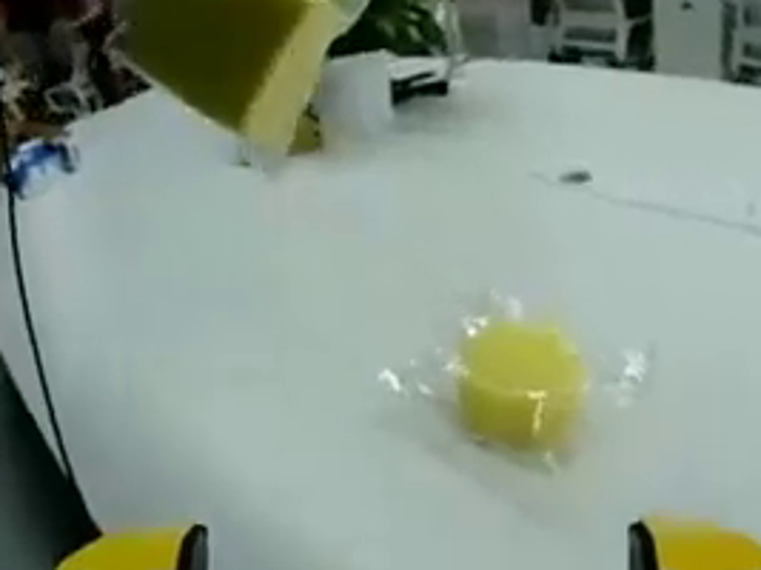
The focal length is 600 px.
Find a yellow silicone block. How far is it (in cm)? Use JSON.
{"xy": [520, 389], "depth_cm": 33.9}
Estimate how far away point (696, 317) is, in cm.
42.3
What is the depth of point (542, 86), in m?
1.092
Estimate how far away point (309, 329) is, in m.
0.488
